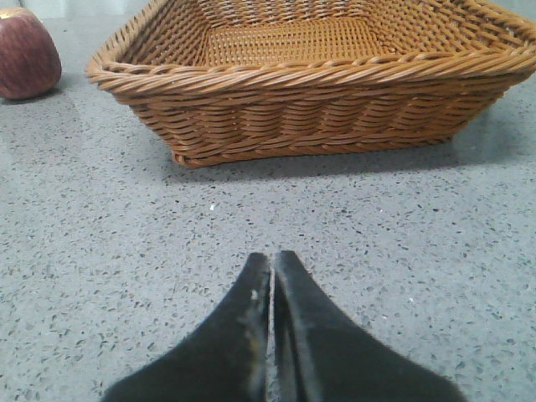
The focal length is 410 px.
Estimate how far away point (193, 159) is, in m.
0.247
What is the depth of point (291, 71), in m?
0.189
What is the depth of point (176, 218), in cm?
21.2
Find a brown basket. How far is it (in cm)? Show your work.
Location: (294, 91)
Edge pixels: (96, 83), (517, 83)
Size in the image = 517 - 96 = 421 px
True size ~ 20.4 cm
Distance = focal length * true size / size in the image = 410 * 20.4 / 421 = 19.9 cm
